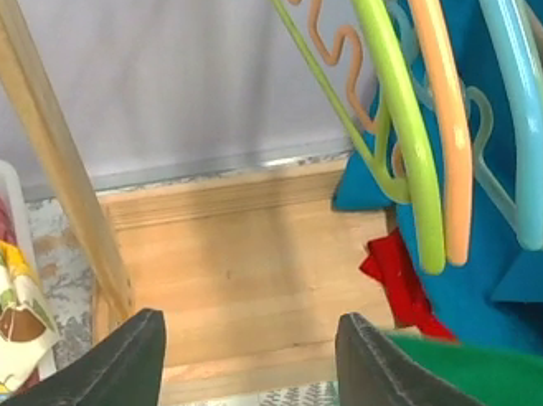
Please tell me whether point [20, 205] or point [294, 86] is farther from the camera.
point [294, 86]

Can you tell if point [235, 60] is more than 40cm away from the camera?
yes

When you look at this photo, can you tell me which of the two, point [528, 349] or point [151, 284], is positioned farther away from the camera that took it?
point [151, 284]

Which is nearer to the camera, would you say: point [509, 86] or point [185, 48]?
point [509, 86]

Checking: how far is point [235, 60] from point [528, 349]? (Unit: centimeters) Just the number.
42.5

